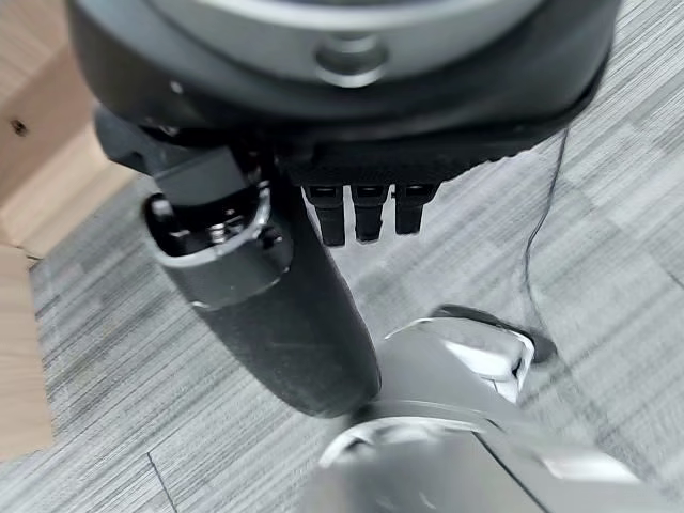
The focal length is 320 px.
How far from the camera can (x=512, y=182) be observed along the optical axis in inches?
23.16

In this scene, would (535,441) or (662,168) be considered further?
(662,168)

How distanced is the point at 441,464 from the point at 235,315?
0.382ft

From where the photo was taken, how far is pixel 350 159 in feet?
0.216

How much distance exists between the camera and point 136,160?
0.200 ft

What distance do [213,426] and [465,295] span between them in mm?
533

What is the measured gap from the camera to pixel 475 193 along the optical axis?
1.957 ft

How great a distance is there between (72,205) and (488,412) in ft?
2.889

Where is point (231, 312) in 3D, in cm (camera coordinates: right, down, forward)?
(-2.5, 1.0, 7.3)

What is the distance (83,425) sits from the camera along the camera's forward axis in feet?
2.180

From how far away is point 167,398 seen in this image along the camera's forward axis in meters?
0.642

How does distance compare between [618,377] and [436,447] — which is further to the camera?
[618,377]

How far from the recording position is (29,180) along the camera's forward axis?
2.330 ft

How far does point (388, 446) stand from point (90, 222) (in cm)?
86.0

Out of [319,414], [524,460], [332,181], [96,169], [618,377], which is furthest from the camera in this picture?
[96,169]

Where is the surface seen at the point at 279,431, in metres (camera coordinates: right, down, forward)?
(-0.113, 0.303, 0.593)

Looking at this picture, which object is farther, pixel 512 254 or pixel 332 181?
pixel 512 254

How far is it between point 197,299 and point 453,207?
59.3cm

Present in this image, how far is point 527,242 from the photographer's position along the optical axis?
56.8 centimetres

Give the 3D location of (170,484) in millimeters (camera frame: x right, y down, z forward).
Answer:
(-326, 417, 615)

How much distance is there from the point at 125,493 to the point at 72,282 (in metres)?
0.457

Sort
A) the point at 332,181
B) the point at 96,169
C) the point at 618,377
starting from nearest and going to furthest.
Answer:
the point at 332,181, the point at 618,377, the point at 96,169

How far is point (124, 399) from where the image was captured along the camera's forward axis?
65.8 cm
